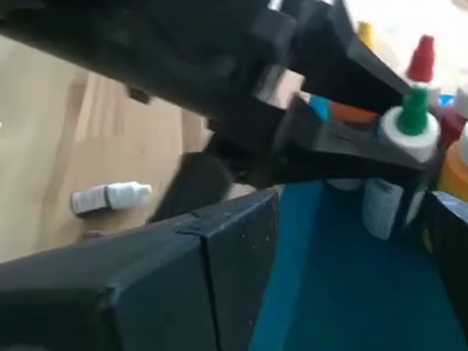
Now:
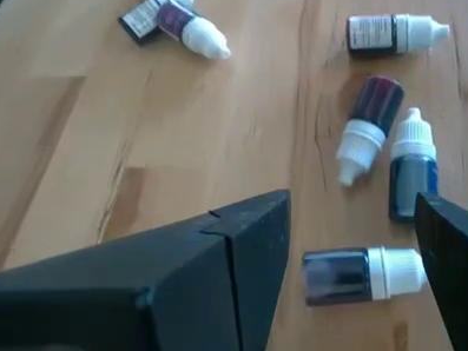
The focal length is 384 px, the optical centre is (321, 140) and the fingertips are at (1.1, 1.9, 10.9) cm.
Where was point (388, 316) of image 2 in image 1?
out of view
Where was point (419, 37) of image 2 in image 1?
[125, 196]
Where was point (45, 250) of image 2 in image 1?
out of view
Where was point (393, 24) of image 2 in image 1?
[105, 191]
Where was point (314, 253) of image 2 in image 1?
out of view
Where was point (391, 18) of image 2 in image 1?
[105, 187]
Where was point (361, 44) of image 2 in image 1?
[82, 209]
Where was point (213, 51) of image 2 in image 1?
out of view
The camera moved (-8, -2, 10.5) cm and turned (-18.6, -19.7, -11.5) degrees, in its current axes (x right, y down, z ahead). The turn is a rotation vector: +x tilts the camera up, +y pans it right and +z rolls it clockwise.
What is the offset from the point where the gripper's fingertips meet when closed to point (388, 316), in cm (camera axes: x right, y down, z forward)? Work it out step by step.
In image 1: out of view, so can't triangulate
Estimated depth: about 13.8 cm
Right of the camera = (x - centre x) * depth / focal length = (388 - 321) * 13.8 / 384 = 2.4 cm
Down from the camera = (y - centre y) * depth / focal length = (316 - 140) * 13.8 / 384 = 6.3 cm
Offset = (right, down, depth) - fingertips = (2.4, 6.3, 13.8) - (1.1, 1.9, 10.9) = (1.3, 4.4, 2.9) cm
Would the fingertips close on that exact spot? no
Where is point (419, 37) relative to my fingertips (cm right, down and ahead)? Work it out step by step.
In image 1: (125, 196)
Lens distortion: small
Corrected for the turn = (125, 196) rotated by (18.6, 19.7, 11.5) degrees = (275, 46)
Disparity in x = 275 - 419 = -144 px
Pixels from centre = 275 - 321 = -46 px
Depth = (focal length * move right - pixels from centre * move ahead) / disparity = (384 * (-8) - (-46) * 10.5) / (-144) = (-3072 - (-483)) / (-144) = -2589 / (-144) = 18.0 cm
Right of the camera = (x - centre x) * depth / focal length = (419 - 321) * 18.0 / 384 = 4.6 cm
Down from the camera = (y - centre y) * depth / focal length = (37 - 140) * 18.0 / 384 = -4.8 cm
Offset = (right, down, depth) - fingertips = (4.6, -4.8, 18.0) - (1.1, 1.9, 10.9) = (3.5, -6.7, 7.1) cm
Would the fingertips close on that exact spot? no
